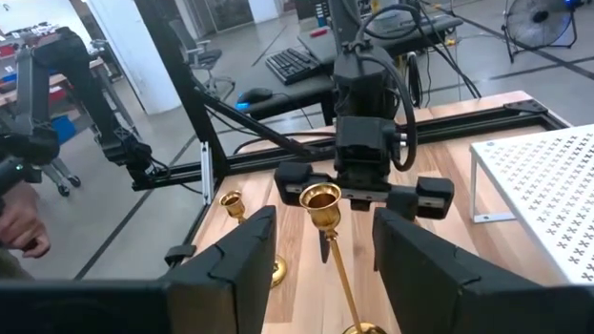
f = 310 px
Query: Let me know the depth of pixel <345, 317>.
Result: Pixel <345, 317> sits about 40.6cm away.
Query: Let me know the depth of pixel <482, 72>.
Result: Pixel <482, 72> sits about 288.5cm away.
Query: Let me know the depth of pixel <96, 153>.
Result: Pixel <96, 153> sits about 349.6cm away.
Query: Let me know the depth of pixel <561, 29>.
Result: Pixel <561, 29> sits about 284.6cm away.
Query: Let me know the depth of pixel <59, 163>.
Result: Pixel <59, 163> sits about 280.9cm away.
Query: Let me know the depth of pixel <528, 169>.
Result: Pixel <528, 169> sits about 35.1cm away.
